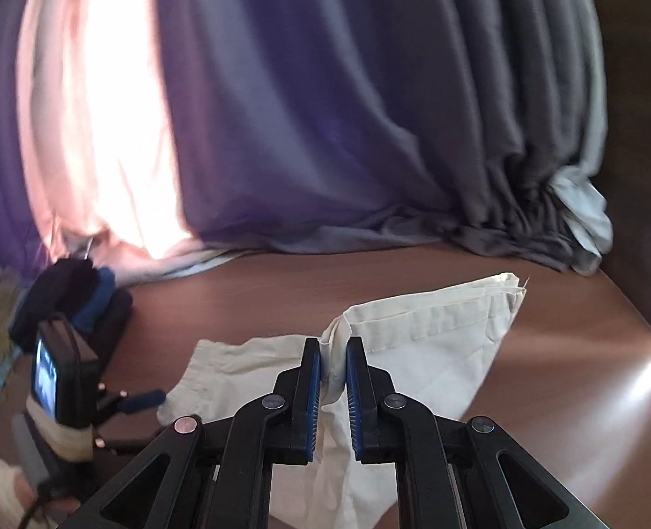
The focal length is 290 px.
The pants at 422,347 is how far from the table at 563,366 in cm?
Around 26.4 centimeters.
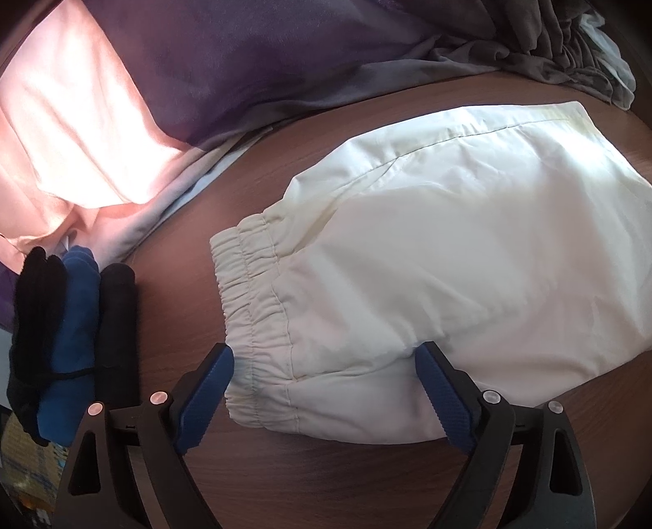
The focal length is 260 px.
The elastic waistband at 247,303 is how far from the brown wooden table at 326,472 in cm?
Around 10.3 centimeters.
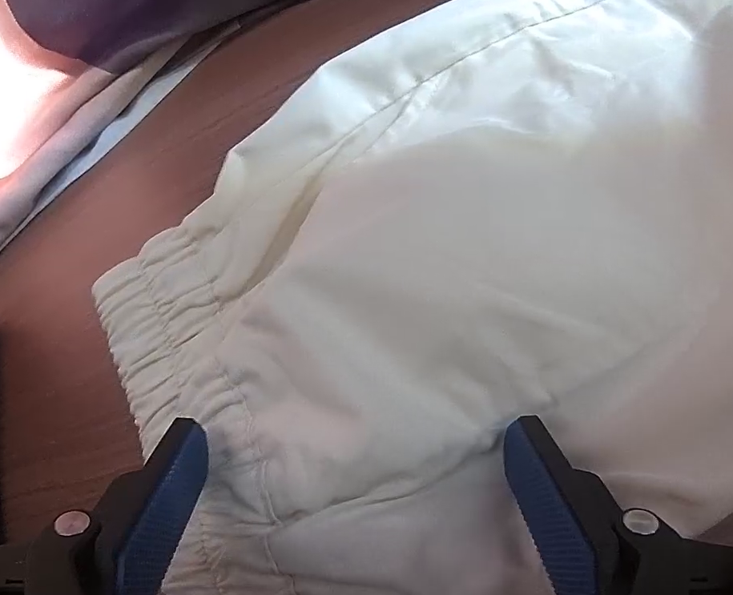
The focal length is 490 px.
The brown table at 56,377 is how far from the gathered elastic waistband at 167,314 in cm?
Around 10.2 centimeters.
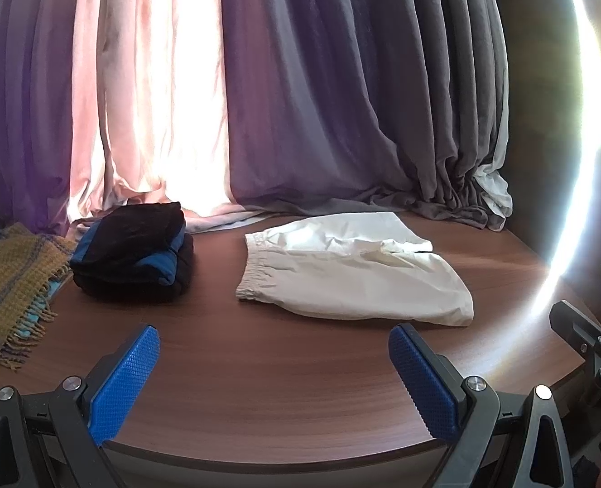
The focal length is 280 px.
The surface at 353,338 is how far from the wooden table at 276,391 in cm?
Around 14.2 centimeters.
